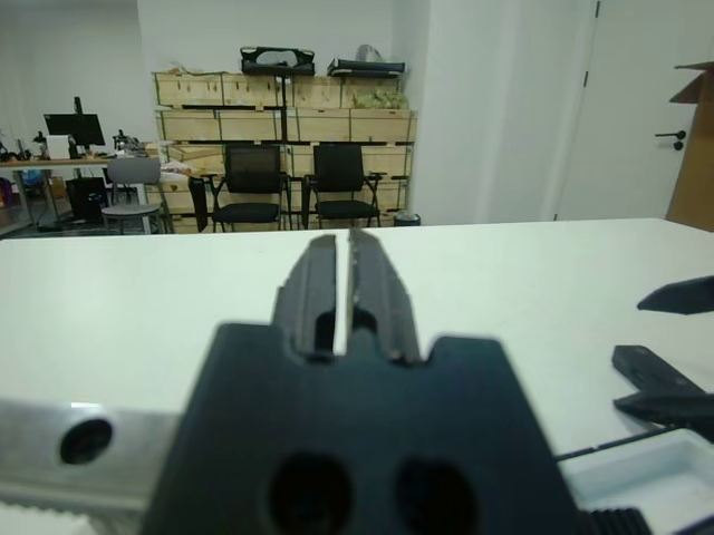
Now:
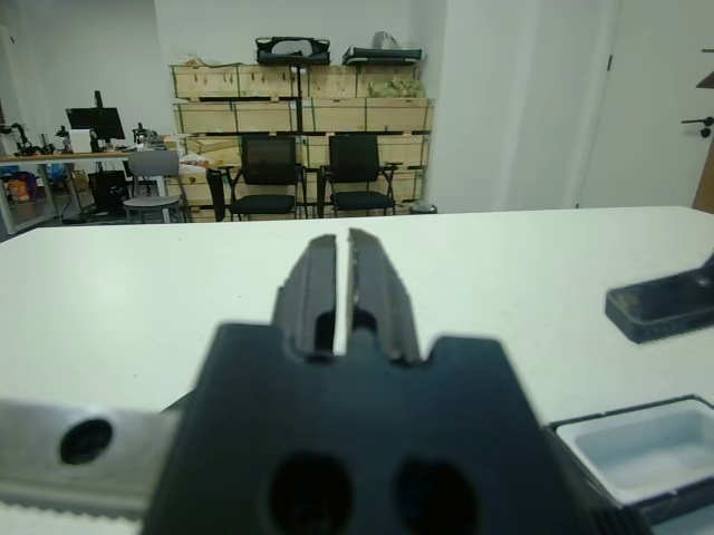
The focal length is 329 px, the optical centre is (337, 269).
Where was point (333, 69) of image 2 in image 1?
[317, 80]
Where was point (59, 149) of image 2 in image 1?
[36, 156]
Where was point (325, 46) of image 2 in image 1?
[309, 57]
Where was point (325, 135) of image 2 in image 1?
[309, 144]
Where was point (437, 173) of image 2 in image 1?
[420, 183]
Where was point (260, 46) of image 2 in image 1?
[245, 55]
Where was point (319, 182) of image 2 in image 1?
[304, 191]
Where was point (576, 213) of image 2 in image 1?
[560, 224]
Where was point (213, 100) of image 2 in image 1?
[196, 108]
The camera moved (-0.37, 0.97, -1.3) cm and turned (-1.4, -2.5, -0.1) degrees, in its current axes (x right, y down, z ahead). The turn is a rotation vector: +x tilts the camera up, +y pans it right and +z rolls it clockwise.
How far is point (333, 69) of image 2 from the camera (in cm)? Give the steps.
Same point in image 1: (317, 80)
Lens distortion: small
Corrected for the turn = (317, 80) rotated by (1.4, 2.5, 0.1) degrees = (332, 69)
Shift in x = 332 - 333 = -1 px, too small to triangulate
Estimated depth ≈ 252.4 cm
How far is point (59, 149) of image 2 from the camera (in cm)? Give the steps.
Same point in image 1: (36, 156)
Lens distortion: small
Corrected for the turn = (36, 156) rotated by (1.4, 2.5, 0.1) degrees = (59, 151)
Shift in y = 151 - 149 = 2 px, too small to triangulate
Estimated depth ≈ 313.3 cm
